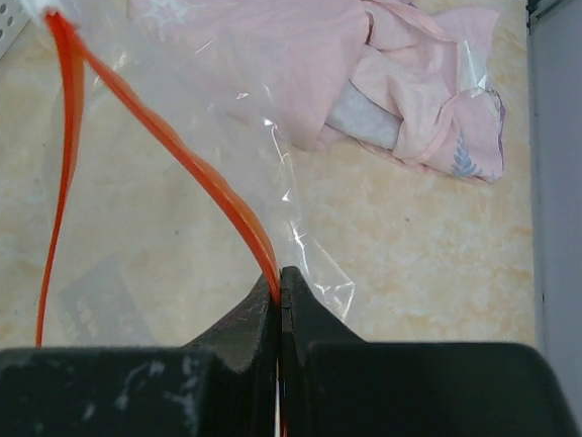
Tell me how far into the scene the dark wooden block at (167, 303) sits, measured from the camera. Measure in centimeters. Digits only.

not visible

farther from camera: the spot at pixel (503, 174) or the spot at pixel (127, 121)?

spot at pixel (503, 174)

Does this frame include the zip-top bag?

yep

